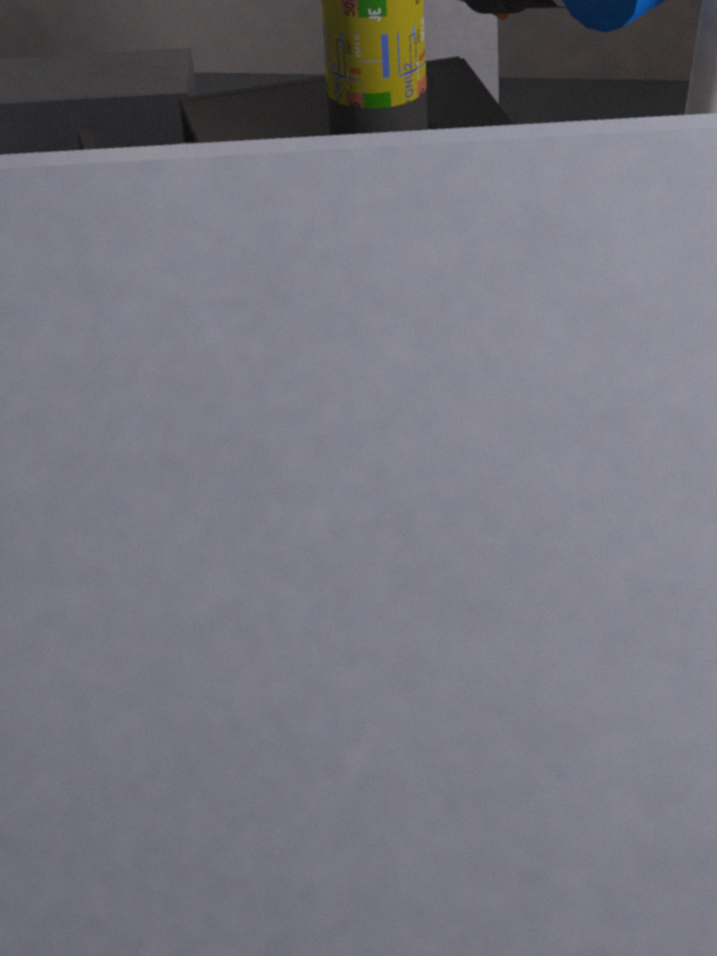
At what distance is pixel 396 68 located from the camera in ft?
6.17

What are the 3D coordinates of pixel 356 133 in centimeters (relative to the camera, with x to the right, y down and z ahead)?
(-0.2, -30.1, 191.3)

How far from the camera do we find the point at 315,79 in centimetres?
205.1

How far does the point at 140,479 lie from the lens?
147.4 cm

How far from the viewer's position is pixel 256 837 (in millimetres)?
1657

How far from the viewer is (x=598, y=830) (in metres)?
1.66

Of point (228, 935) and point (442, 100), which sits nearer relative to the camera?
point (228, 935)

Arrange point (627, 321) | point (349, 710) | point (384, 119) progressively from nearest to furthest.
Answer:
point (627, 321) < point (349, 710) < point (384, 119)

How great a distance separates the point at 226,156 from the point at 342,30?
1.827ft

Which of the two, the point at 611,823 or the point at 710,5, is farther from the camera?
the point at 710,5

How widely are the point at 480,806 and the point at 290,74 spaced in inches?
140.82

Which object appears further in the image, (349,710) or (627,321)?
(349,710)

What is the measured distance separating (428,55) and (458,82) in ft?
3.37

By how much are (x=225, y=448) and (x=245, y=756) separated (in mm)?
270

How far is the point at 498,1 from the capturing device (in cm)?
205.1

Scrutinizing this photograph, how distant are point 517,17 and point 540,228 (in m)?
3.59

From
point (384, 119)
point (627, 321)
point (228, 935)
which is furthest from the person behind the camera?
point (384, 119)

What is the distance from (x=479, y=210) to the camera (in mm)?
1368

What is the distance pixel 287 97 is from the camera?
6.633 ft

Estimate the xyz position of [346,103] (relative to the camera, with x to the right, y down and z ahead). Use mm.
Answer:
(-10, -325, 1902)

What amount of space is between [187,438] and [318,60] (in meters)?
3.65

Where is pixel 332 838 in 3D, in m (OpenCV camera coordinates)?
(-0.019, 0.273, 1.659)

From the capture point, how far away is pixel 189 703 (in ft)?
5.19
